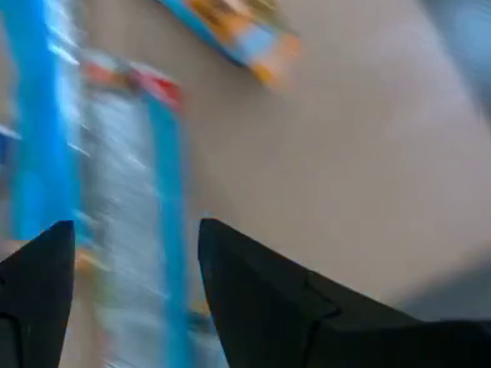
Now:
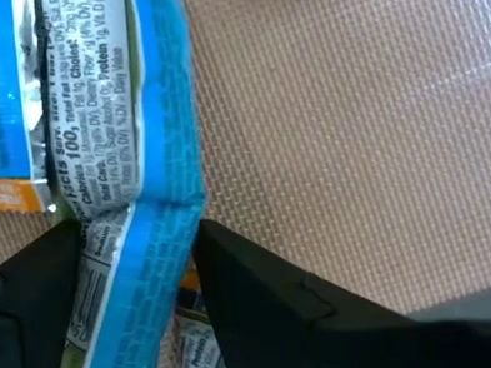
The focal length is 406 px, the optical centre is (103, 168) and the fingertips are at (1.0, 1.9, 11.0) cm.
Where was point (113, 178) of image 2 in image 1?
[142, 230]
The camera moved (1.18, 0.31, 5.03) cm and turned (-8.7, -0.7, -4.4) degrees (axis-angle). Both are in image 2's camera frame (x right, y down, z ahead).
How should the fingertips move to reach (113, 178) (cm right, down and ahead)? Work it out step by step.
Match in image 1: (142, 230)
Lens distortion: small
Corrected for the turn = (142, 230) rotated by (8.7, 0.7, 4.4) degrees = (144, 171)
Parallax in x = 144 - 113 = 31 px
Pixels from centre = 144 - 103 = 41 px
Depth = (focal length * move right - pixels from centre * move ahead) / parallax = (406 * 1.18 - 41 * 5.03) / 31 = (479.08 - 206.23) / 31 = 272.85 / 31 = 8.8 cm
Right of the camera = (x - centre x) * depth / focal length = (113 - 103) * 8.8 / 406 = 0.2 cm
Down from the camera = (y - centre y) * depth / focal length = (178 - 168) * 8.8 / 406 = 0.2 cm
From the fingertips = (right, down, depth) - fingertips = (0.2, 0.2, 8.8) - (1.0, 1.9, 11.0) = (-0.8, -1.7, -2.2) cm
Would the fingertips close on that exact spot? no
